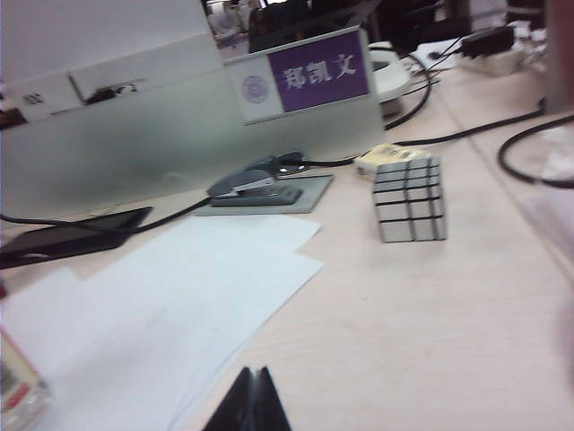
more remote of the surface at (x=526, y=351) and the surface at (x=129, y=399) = surface at (x=129, y=399)
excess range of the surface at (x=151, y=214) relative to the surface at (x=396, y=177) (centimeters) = 25
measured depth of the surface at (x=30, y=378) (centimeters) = 31
